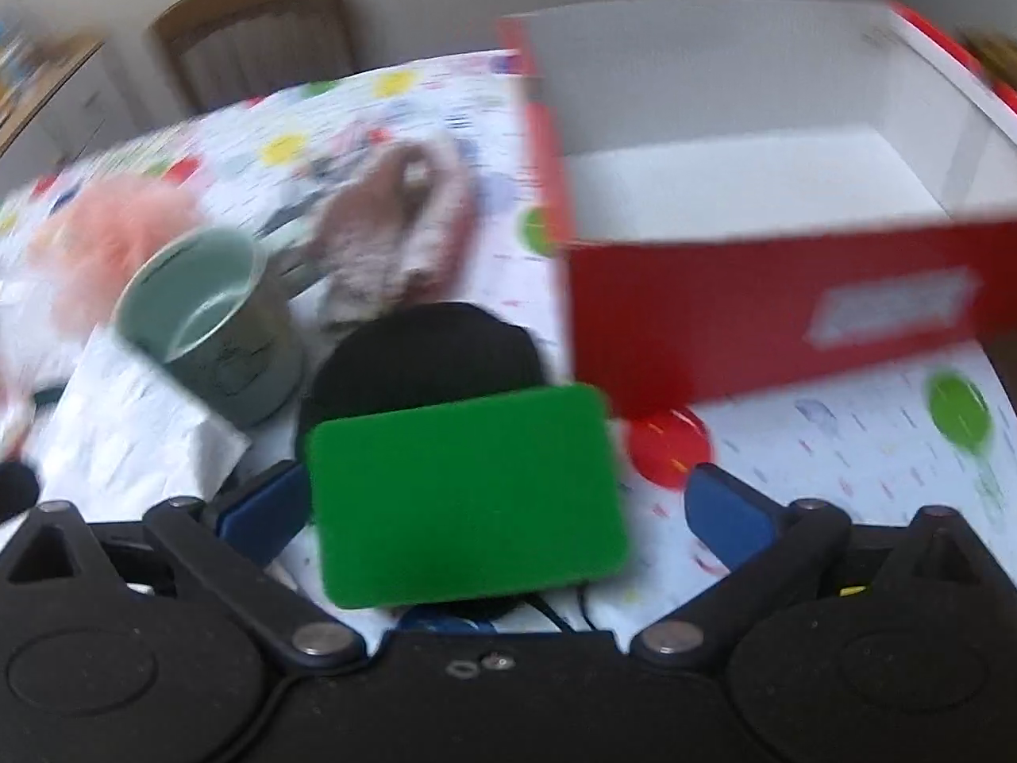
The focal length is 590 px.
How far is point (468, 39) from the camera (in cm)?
115.9
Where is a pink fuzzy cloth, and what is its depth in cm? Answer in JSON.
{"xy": [91, 245], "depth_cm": 29.6}
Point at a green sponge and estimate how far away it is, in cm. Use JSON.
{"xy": [479, 496], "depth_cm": 19.8}
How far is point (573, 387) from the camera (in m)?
0.210
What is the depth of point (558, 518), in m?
0.195
